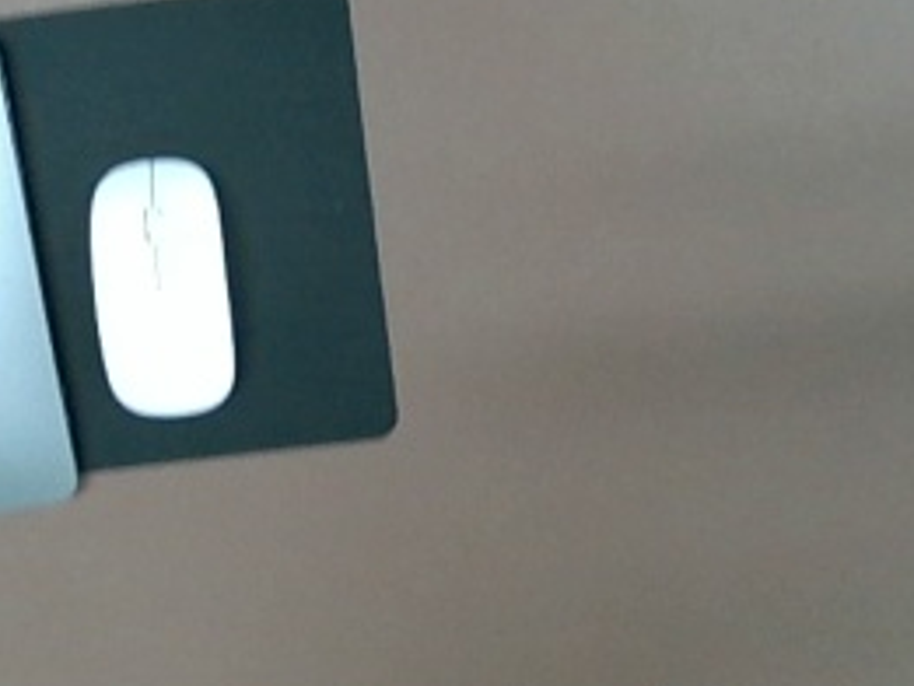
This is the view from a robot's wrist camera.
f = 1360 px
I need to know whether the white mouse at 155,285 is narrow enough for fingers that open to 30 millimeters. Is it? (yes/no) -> No
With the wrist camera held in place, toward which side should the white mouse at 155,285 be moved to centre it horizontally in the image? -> Right
